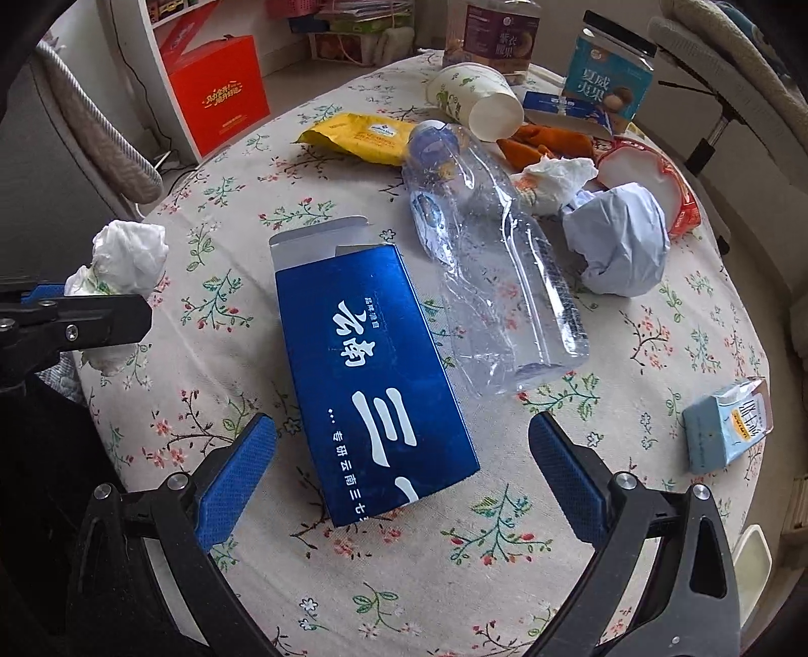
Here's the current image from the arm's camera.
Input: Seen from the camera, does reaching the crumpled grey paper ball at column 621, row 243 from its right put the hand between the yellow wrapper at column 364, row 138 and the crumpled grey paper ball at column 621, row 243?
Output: no
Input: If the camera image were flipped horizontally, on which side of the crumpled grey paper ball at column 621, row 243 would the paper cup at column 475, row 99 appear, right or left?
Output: right
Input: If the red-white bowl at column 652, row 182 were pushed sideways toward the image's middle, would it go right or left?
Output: left
